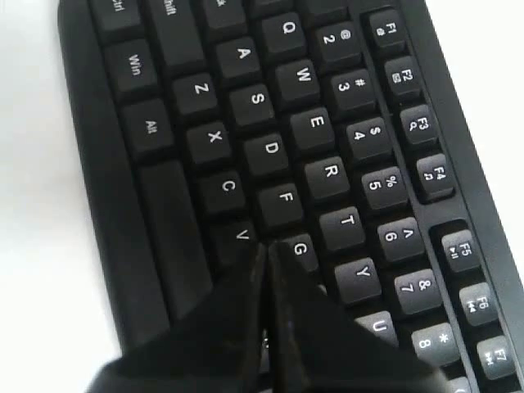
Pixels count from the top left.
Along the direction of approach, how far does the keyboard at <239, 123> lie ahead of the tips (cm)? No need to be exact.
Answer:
4 cm
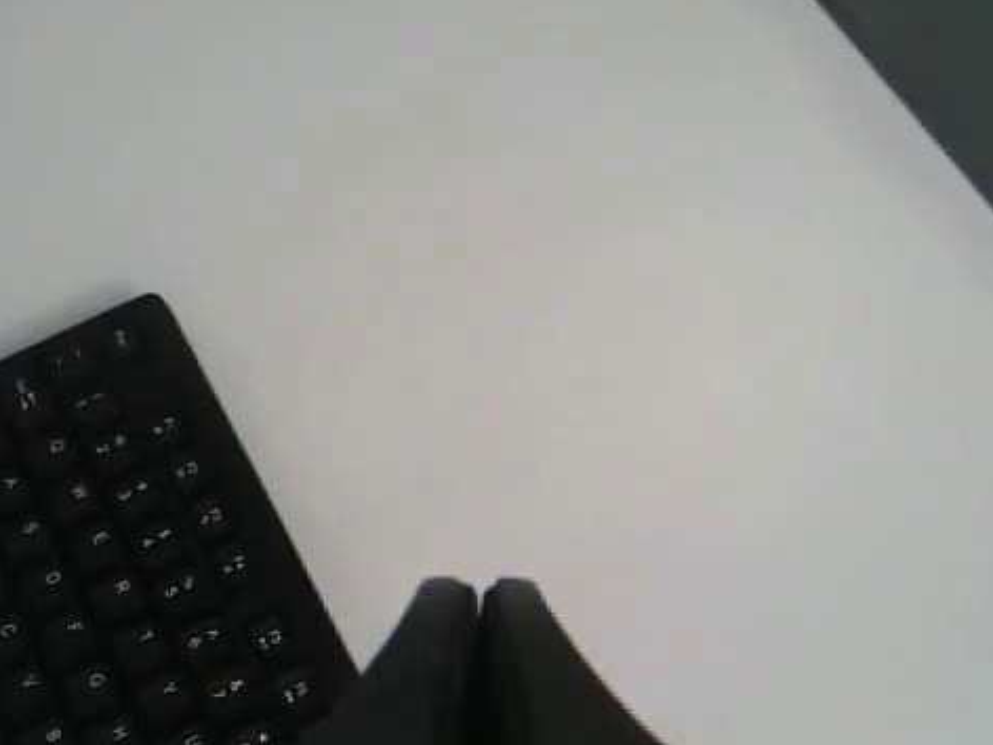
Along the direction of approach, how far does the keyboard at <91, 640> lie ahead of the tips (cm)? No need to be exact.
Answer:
20 cm
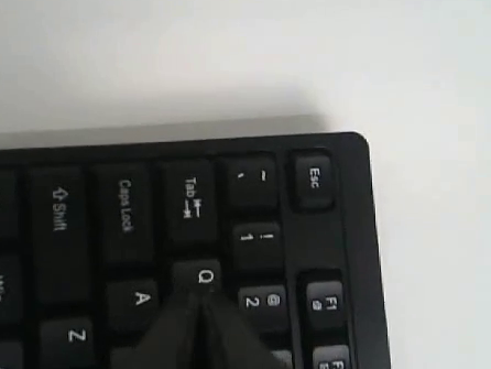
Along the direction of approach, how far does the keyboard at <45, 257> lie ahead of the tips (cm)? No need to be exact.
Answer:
4 cm
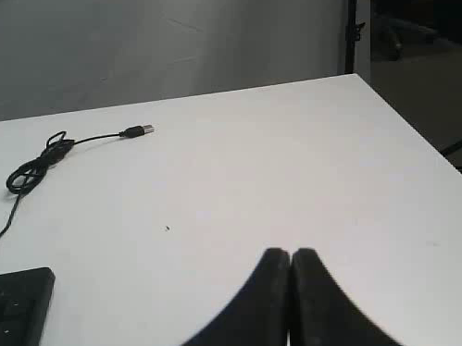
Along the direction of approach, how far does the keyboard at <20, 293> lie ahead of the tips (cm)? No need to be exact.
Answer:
17 cm
